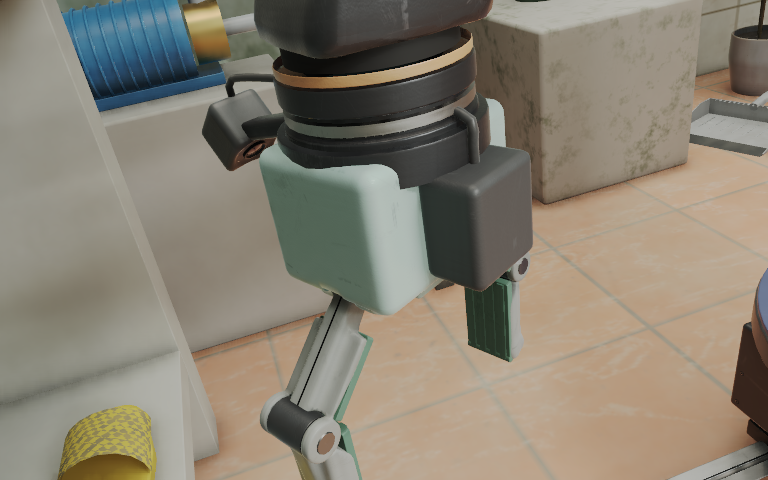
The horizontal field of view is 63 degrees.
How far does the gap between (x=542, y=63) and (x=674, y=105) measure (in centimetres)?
37.8

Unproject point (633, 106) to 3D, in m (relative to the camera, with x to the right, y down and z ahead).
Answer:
(0.563, -0.301, 1.413)

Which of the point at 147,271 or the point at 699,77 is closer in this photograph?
the point at 147,271

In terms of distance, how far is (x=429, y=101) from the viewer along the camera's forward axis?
0.575 ft

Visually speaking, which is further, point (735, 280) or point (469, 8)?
point (735, 280)

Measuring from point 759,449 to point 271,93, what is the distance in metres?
0.84

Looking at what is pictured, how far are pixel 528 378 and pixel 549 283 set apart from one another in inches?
10.39

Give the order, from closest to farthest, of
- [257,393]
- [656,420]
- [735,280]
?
[656,420], [257,393], [735,280]

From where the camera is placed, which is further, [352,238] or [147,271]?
[147,271]

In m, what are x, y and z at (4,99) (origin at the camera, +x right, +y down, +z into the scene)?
(-0.395, -0.146, 0.652)

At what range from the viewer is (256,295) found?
115.1 cm

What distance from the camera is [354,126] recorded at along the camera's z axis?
176 millimetres

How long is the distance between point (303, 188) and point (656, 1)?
139.2 centimetres

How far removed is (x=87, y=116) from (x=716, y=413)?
0.89 m

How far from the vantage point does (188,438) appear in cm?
72.4

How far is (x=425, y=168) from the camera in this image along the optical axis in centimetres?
18.0

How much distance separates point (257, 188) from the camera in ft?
3.49

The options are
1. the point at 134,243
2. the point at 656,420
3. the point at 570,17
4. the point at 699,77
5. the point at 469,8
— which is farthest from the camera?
the point at 699,77

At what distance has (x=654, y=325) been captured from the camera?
3.423 feet

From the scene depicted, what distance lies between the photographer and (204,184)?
3.386 ft

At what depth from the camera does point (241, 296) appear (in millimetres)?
1142

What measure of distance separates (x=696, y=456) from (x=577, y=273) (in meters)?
0.45

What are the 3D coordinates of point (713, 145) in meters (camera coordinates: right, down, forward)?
(0.845, -0.242, 1.606)
